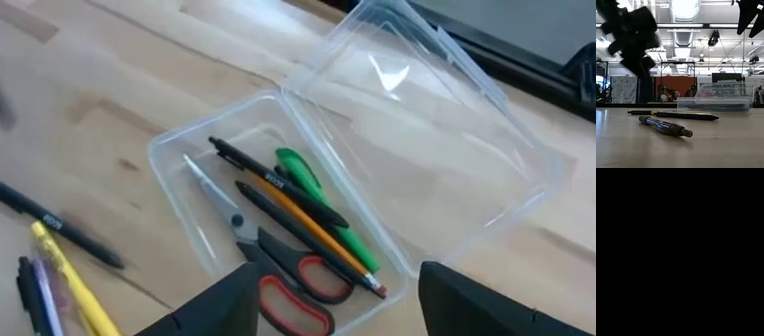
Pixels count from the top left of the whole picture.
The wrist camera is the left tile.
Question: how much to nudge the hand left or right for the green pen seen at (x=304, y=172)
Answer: 1.7 centimeters left

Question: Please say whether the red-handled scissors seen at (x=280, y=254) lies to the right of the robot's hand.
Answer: no

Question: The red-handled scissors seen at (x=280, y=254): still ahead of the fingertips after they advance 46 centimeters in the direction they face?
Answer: no

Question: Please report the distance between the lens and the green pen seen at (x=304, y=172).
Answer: around 34.4 centimeters

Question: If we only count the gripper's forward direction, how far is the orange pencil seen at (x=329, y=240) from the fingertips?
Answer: around 19.7 centimeters

